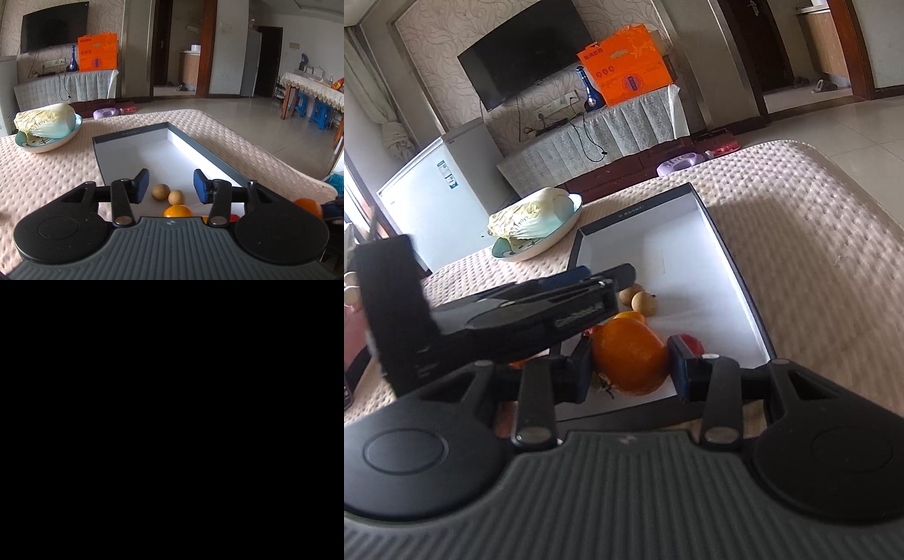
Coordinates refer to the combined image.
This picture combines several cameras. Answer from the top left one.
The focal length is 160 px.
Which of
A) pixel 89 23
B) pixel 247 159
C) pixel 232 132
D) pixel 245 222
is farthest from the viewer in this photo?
pixel 89 23

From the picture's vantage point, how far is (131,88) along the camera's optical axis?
2.01m

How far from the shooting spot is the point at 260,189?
8.3 cm

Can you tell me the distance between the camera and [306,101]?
2518 millimetres

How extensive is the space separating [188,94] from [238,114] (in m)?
1.02

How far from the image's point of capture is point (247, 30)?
2293 millimetres

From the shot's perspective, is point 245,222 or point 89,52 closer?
point 245,222

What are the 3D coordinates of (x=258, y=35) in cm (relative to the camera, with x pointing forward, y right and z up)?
(247.0, 179.1, 204.3)

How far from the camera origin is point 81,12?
1.22 m

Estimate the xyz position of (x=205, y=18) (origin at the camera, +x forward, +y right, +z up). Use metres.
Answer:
(2.081, 0.544, 1.902)

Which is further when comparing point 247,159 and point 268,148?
point 268,148

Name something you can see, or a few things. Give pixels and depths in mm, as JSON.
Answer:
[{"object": "napa cabbage", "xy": [46, 123], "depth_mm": 286}, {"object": "orange fruit", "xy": [177, 211], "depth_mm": 169}, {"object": "shallow grey box", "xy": [129, 134], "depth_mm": 319}]

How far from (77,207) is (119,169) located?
8.17 inches

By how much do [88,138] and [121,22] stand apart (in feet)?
6.26

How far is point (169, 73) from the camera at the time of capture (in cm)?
336.4

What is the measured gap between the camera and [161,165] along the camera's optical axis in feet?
0.94

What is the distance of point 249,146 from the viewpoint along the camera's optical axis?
14.52 inches

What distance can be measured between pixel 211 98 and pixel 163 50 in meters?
1.50
